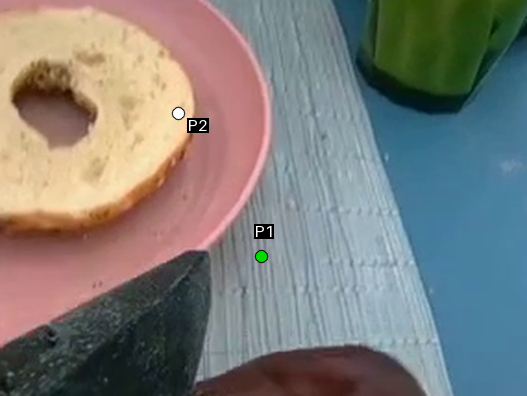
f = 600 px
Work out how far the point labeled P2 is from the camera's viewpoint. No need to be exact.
21cm
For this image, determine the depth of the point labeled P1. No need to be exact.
21cm
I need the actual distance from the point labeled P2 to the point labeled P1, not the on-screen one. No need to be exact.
6cm
